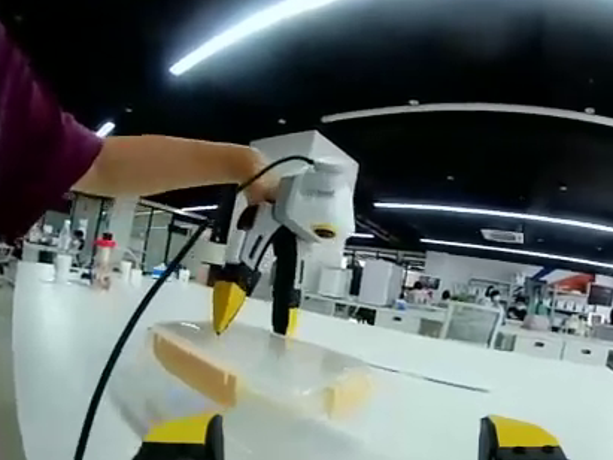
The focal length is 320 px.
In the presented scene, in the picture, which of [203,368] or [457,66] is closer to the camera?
[203,368]

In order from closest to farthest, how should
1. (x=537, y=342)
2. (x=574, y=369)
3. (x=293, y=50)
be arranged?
(x=574, y=369) → (x=537, y=342) → (x=293, y=50)

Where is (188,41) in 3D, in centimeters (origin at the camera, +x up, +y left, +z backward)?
(183.7, 116.8, -247.5)

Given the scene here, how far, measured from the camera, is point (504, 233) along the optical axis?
15.013 ft

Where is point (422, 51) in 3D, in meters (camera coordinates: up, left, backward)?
(1.532, -0.882, -2.200)

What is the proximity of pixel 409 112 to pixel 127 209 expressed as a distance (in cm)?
556.3

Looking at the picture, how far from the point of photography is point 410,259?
17.543 ft

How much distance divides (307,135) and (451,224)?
3020 mm

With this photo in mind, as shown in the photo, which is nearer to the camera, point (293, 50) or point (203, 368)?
point (203, 368)

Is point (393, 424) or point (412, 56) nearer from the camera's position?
point (393, 424)

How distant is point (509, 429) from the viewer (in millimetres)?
72

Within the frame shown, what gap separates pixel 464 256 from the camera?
5.142m

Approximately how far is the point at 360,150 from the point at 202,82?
2201mm

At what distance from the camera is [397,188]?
4.994m

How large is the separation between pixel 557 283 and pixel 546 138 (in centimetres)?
353.8

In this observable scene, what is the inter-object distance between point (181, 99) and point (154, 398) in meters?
3.922

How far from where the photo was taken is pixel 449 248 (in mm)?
5366

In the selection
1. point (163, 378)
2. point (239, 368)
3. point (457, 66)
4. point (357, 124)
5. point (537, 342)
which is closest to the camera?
point (239, 368)

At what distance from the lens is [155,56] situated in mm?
2663

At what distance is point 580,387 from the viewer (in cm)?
44.5

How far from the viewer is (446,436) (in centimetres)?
26.8

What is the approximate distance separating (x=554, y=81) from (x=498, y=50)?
1.902 ft

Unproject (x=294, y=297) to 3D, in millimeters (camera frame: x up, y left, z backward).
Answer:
(-80, 15, -370)
